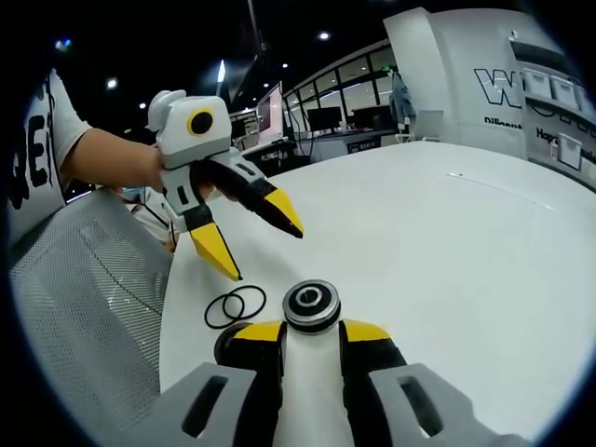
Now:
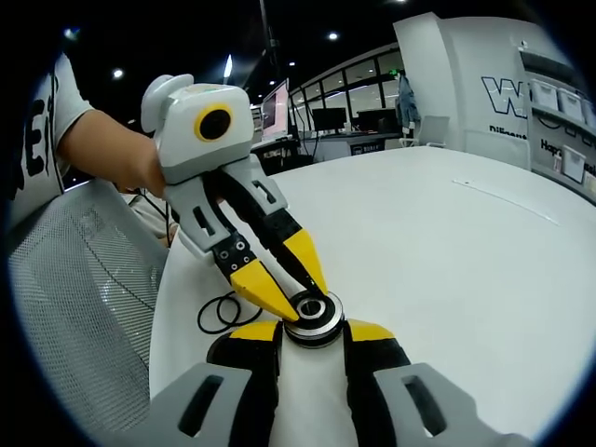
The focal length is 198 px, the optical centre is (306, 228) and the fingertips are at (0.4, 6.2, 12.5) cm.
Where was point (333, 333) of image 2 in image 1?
[330, 319]
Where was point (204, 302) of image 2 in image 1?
[210, 299]
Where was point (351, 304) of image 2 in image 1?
[348, 303]
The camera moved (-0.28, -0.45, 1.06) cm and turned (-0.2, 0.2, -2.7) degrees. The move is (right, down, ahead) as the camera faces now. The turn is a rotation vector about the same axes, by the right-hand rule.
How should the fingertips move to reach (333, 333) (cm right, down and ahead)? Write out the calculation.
In image 1: (330, 319)
Lens distortion: too large to triangulate
Depth by eye: about 11.6 cm
Right of the camera: about 1.7 cm
Down from the camera: about 6.9 cm
From the fingertips = (right, down, depth) - fingertips = (1.7, 6.9, 11.6) - (0.4, 6.2, 12.5) = (1.3, 0.7, -0.9) cm
Between the fingers? yes
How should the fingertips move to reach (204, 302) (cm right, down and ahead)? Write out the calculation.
In image 1: (210, 299)
Lens distortion: too large to triangulate
Depth by eye: about 17.0 cm
Right of the camera: about -10.3 cm
Down from the camera: about 7.4 cm
From the fingertips = (right, down, depth) - fingertips = (-10.3, 7.4, 17.0) - (0.4, 6.2, 12.5) = (-10.7, 1.2, 4.5) cm
Between the fingers? no
